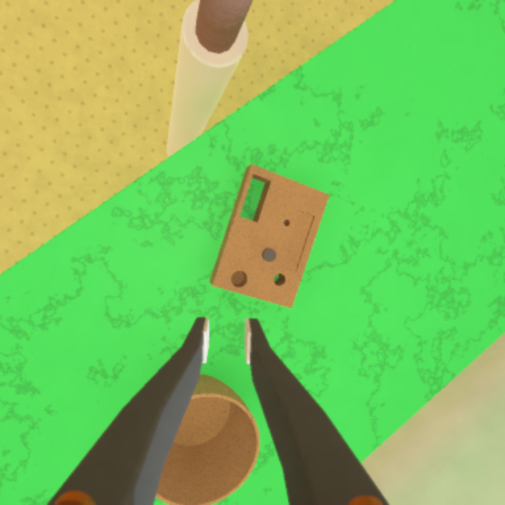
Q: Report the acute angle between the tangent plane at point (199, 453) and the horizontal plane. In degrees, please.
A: 72
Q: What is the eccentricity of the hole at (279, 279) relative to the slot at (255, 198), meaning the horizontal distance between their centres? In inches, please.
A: 4.9
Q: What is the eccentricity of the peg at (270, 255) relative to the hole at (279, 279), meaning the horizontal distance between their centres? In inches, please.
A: 1.7
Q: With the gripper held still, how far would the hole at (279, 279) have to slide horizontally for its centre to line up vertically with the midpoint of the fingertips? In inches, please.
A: 6.0
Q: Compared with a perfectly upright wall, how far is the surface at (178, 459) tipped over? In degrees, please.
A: 16
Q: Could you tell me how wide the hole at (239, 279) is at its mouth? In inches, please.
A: 1.0
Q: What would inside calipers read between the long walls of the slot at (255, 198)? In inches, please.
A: 1.1
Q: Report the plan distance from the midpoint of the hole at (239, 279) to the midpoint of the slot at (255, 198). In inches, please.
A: 4.6
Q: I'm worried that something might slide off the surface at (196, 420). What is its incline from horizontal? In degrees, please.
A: 0
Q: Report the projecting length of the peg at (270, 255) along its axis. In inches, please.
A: 0.3
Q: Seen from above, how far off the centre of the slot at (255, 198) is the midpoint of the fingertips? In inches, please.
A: 5.1
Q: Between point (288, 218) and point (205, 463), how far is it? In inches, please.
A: 15.1
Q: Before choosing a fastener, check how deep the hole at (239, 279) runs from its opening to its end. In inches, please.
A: 0.9
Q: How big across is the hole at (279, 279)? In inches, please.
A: 0.7
